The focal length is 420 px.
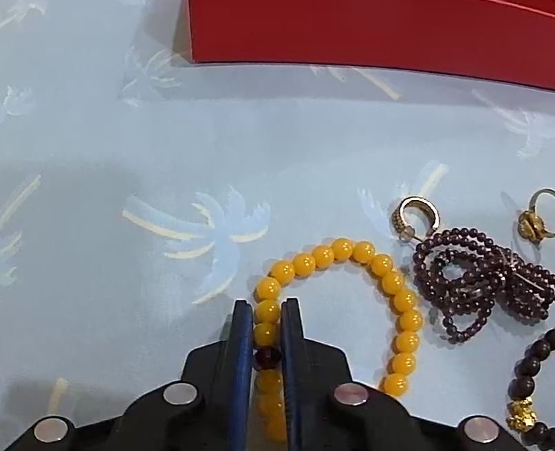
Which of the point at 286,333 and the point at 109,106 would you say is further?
the point at 109,106

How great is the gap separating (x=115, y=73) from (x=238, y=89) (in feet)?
0.20

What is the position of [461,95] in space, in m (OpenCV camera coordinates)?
(0.095, -0.066, 0.196)

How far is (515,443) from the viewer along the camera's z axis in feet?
0.20

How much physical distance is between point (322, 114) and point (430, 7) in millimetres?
72

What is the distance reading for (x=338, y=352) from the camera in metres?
0.10

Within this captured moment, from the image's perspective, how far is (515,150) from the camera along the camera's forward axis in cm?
18.0

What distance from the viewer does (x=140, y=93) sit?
0.576ft

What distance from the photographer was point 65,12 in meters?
0.21

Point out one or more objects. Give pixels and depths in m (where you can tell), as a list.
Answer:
- red tray (388, 31): 0.176 m
- tangled purple bead strand (485, 282)
- yellow bead bracelet (405, 302)

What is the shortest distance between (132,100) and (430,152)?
132 millimetres

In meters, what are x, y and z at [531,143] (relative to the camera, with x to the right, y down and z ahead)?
(0.130, -0.040, 0.184)

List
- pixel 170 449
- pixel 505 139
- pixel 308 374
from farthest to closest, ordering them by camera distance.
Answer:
pixel 505 139 → pixel 308 374 → pixel 170 449

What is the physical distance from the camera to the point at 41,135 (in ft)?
0.52

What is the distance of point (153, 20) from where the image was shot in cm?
20.6

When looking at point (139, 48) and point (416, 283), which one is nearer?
point (416, 283)

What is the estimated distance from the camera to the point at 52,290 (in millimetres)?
126

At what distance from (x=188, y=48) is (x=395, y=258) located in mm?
141
